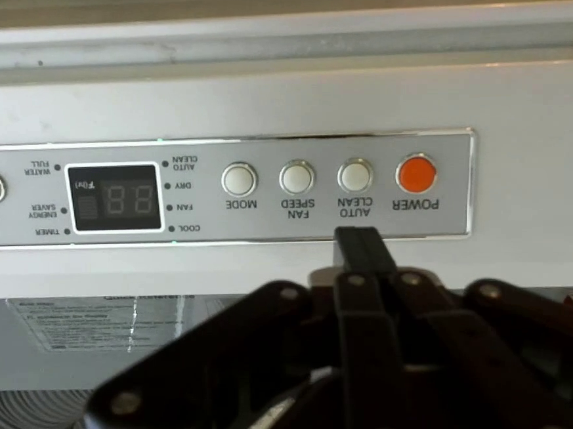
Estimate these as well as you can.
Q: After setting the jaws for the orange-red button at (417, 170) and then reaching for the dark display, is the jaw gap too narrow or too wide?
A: too narrow
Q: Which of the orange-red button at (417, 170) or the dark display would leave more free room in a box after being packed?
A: the orange-red button
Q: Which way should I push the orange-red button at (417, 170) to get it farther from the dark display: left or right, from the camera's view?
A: right
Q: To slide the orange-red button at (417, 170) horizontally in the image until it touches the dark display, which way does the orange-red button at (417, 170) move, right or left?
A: left
